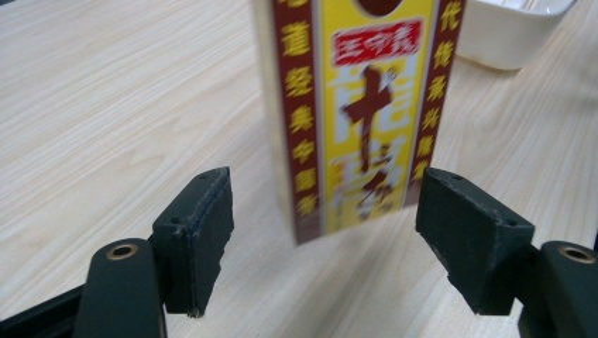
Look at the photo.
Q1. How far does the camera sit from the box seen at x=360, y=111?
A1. 116 millimetres.

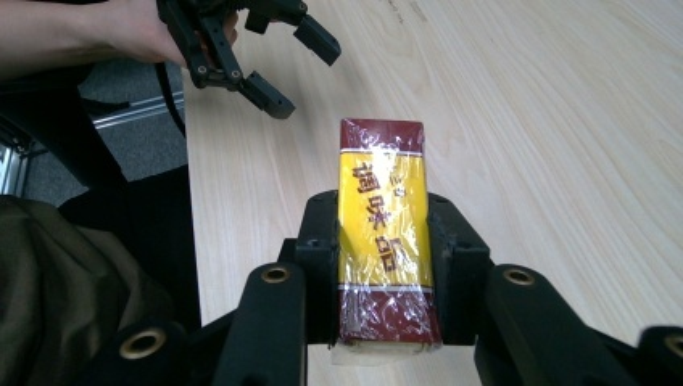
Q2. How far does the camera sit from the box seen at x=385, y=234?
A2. 88 millimetres.

